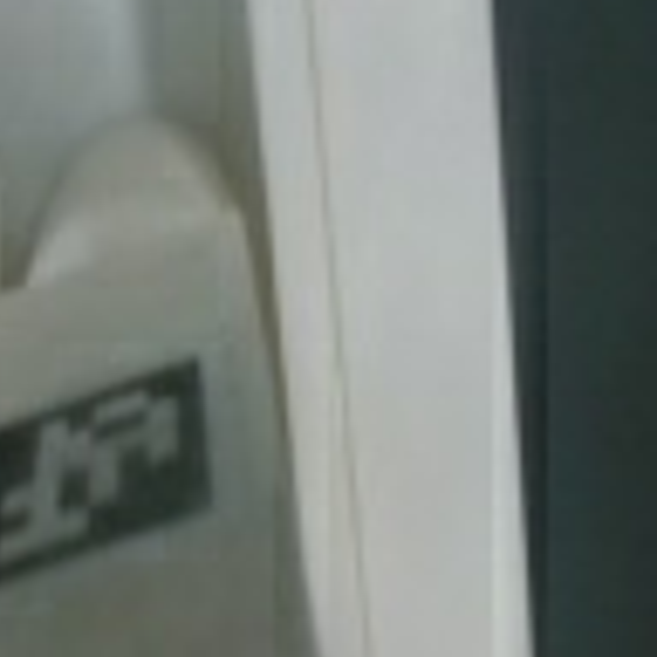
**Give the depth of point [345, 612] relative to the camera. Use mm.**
around 137 mm

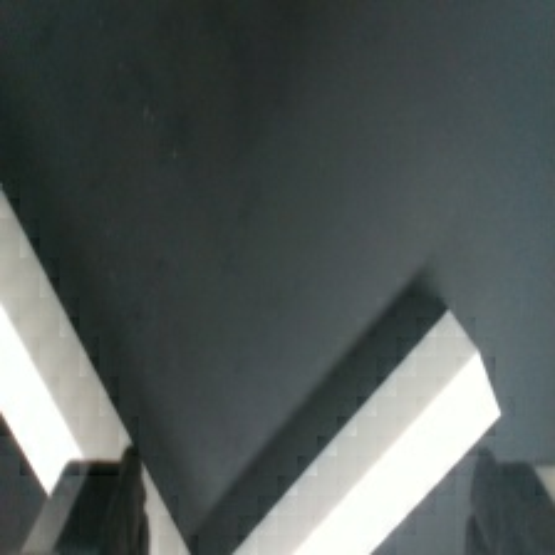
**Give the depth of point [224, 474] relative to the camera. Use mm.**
around 217 mm

